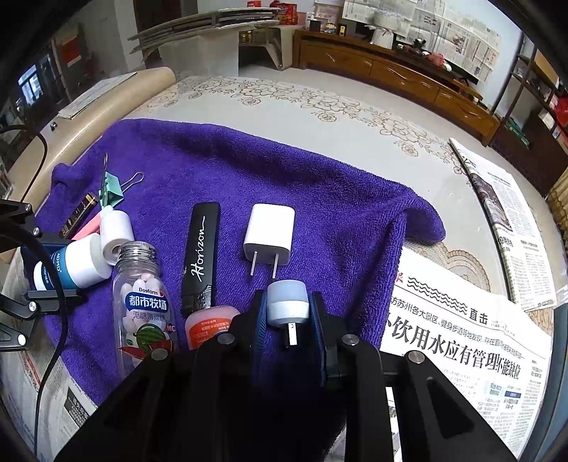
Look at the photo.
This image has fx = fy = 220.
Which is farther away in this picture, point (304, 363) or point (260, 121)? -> point (260, 121)
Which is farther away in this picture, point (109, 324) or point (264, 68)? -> point (264, 68)
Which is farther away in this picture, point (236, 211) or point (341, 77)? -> point (341, 77)
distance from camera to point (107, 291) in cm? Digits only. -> 12.1
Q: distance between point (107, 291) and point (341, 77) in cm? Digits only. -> 194.5
